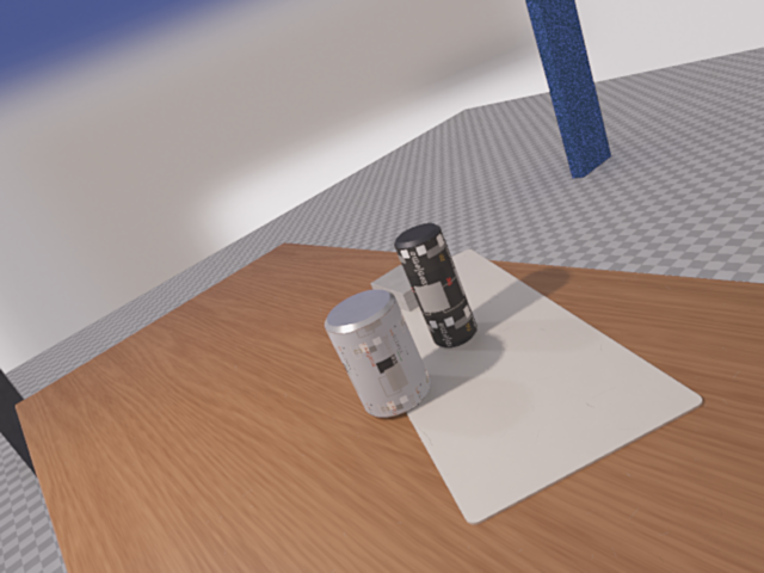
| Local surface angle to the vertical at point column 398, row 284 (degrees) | 89 deg |
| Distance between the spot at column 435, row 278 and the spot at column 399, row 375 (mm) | 114 millimeters |
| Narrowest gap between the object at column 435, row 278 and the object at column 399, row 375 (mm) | 44 millimeters |
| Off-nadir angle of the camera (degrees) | 68 deg |
